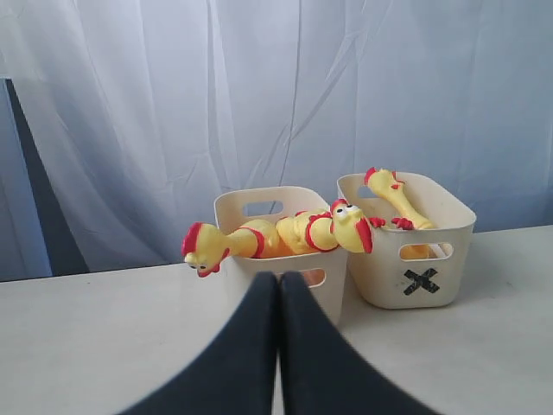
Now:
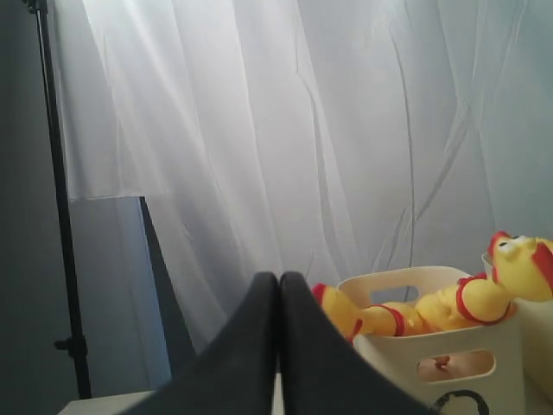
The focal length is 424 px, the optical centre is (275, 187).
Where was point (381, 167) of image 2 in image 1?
[268, 87]
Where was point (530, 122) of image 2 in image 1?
[400, 64]
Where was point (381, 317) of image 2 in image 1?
[246, 240]
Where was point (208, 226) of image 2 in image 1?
[89, 123]
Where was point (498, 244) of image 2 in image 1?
[337, 210]
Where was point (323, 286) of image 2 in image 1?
[200, 224]
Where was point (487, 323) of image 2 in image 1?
[324, 251]
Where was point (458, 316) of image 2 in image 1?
[304, 243]
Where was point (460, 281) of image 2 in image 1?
[310, 217]
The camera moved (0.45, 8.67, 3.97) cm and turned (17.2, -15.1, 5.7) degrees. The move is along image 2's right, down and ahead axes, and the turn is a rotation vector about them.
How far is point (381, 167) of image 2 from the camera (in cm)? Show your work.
In image 1: (268, 87)
Lens distortion: small
Without the rotation = (268, 87) rotated by (-17.2, 15.1, -5.7) degrees = (378, 211)
Shift in y = 211 - 167 = 44 px
Pixels from centre = 211 - 187 = 24 px
Depth = (focal length × move down - pixels from centre × move ahead) / shift = (424 × 8.67 - 24 × 3.97) / 44 = (3676.08 - 95.28) / 44 = 3580.8 / 44 = 81.4 cm
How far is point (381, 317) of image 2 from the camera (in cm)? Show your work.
In image 1: (246, 240)
Lens distortion: small
Without the rotation = (246, 240) rotated by (-17.2, 15.1, -5.7) degrees = (375, 379)
Shift in y = 379 - 317 = 62 px
Pixels from centre = 379 - 187 = 192 px
Depth = (focal length × move down - pixels from centre × move ahead) / shift = (424 × 8.67 - 192 × 3.97) / 62 = (3676.08 - 762.24) / 62 = 2913.84 / 62 = 47.0 cm
